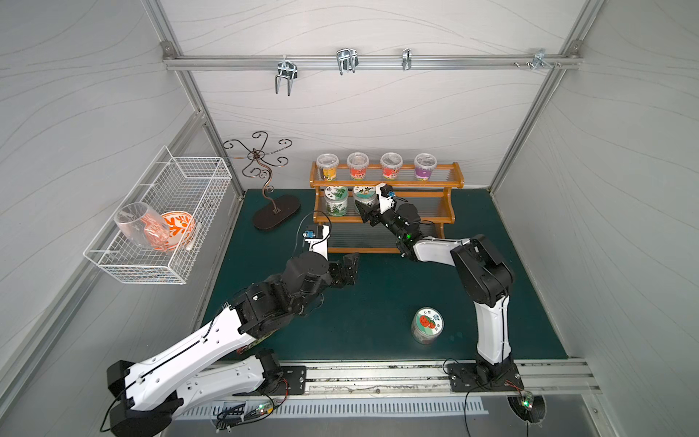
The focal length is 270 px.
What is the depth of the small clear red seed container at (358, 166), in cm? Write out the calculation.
Physical size ≈ 9.0 cm
Edges: (358, 152), (358, 180)
Apparent size = 180 − 152 = 28 px
Depth = focal length × physical size / apparent size = 270 × 9.0 / 28 = 86.8 cm
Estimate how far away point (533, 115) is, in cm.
97.4
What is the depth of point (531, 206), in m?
0.852
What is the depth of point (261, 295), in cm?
47.1
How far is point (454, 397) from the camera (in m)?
0.730
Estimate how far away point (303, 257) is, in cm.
48.3
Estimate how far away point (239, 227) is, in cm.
112.2
